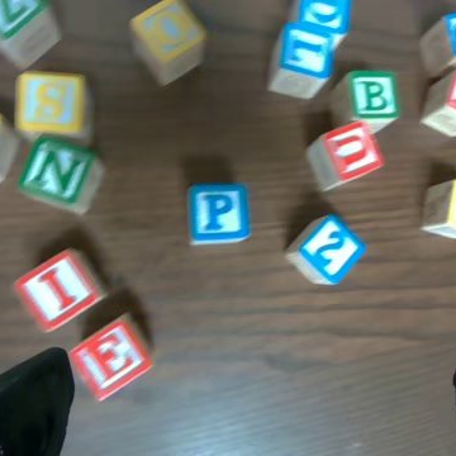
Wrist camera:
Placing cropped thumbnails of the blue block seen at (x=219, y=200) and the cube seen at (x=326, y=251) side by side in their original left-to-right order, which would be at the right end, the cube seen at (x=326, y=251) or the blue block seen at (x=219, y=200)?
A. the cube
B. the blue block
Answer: A.
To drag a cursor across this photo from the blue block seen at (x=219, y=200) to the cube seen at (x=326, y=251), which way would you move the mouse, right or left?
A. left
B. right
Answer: B.
